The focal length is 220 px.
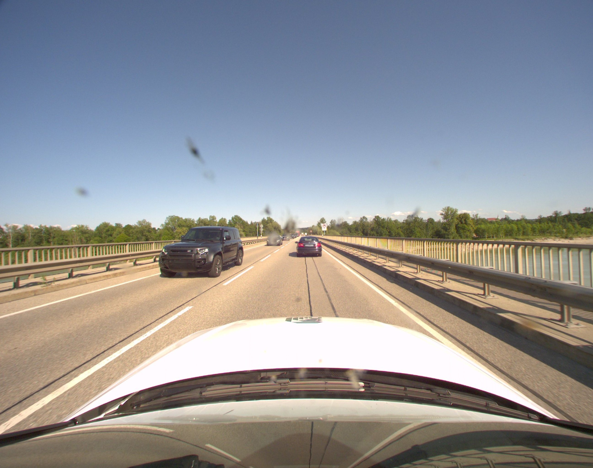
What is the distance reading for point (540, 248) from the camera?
4.56 m

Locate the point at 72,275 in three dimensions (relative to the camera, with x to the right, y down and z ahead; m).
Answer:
(-7.39, 1.37, 7.19)

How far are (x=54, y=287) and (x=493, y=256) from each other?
11.7 meters

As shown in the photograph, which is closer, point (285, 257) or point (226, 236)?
point (226, 236)

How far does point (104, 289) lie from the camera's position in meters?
6.30

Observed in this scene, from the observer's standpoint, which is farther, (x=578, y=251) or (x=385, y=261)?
(x=385, y=261)

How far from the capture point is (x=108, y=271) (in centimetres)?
835

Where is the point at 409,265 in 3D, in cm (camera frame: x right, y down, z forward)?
(430, 126, 875)

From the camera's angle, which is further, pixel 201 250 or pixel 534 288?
pixel 201 250

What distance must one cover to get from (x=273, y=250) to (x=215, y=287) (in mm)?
13716

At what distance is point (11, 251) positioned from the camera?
6.56m

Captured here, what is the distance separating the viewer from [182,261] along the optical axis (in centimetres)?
764

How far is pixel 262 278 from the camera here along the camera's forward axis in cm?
757

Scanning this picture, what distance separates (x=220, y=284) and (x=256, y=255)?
28.9ft

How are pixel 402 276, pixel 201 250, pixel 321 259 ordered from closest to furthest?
pixel 402 276 < pixel 201 250 < pixel 321 259

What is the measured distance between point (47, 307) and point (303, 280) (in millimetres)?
5978

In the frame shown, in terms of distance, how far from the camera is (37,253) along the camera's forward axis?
7.20 meters

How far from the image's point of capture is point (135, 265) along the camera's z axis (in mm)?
9805

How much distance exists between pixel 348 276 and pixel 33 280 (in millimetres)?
9855

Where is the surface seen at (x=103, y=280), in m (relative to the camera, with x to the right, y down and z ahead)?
(-6.67, 1.59, 7.50)

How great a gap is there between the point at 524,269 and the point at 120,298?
9314mm

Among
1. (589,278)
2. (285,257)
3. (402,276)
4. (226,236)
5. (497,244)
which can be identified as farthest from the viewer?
(285,257)

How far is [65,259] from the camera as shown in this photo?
261 inches
